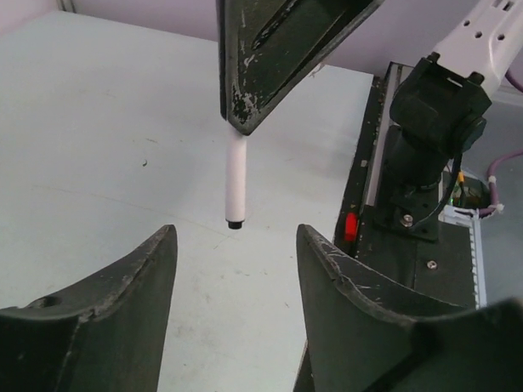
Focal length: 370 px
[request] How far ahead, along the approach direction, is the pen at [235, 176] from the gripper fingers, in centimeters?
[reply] 3.1 centimeters in the pointing direction.
